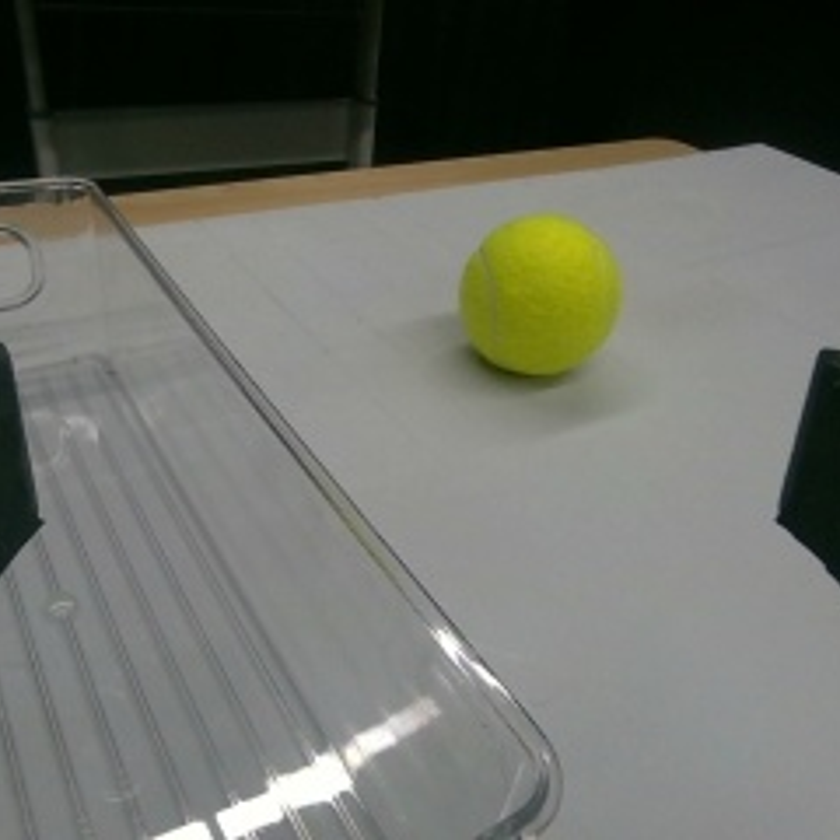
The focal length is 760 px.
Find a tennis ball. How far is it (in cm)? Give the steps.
Position in the image: (544, 278)
Endpoints: (460, 294), (621, 294)
Apparent span = 621 - 460 = 161 px
Real span ≈ 6.5 cm
Distance from the camera = focal length * real span / apparent span = 760 * 6.5 / 161 = 30.7 cm
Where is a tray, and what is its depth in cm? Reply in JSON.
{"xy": [208, 680], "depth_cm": 19.8}
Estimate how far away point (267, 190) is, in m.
0.521
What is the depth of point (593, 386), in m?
0.331
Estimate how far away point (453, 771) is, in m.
0.185
